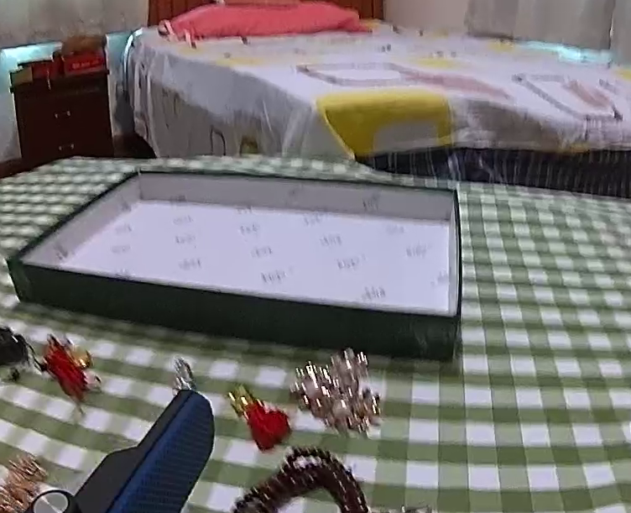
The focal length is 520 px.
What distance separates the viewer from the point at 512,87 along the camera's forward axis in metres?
0.942

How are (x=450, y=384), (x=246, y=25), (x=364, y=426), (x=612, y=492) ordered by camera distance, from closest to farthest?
(x=612, y=492) → (x=364, y=426) → (x=450, y=384) → (x=246, y=25)

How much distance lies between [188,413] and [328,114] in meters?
0.598

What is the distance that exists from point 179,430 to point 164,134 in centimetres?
155.4

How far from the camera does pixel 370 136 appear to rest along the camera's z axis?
0.691m

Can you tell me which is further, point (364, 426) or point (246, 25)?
point (246, 25)

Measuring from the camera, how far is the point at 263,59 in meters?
1.138

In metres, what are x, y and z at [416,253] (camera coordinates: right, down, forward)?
(0.080, -0.002, 0.405)

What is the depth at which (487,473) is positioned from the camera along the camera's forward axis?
0.697 feet

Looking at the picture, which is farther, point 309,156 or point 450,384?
point 309,156

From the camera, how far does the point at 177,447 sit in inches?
3.81

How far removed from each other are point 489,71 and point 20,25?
2.104 meters

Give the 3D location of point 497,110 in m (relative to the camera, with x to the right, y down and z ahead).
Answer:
(0.289, -0.240, 0.775)

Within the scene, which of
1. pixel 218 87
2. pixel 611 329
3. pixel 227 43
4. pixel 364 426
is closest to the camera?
pixel 364 426

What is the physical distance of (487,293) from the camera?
35.3 centimetres

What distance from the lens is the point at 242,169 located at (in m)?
0.612

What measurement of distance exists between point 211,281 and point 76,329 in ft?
0.349

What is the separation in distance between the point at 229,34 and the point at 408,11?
44.86 inches

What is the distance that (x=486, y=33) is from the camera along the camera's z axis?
6.674 feet

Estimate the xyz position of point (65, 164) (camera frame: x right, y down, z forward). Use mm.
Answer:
(-397, -139, 731)

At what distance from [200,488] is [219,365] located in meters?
0.088

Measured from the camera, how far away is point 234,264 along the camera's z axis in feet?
1.303

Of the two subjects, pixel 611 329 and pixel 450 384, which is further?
pixel 611 329
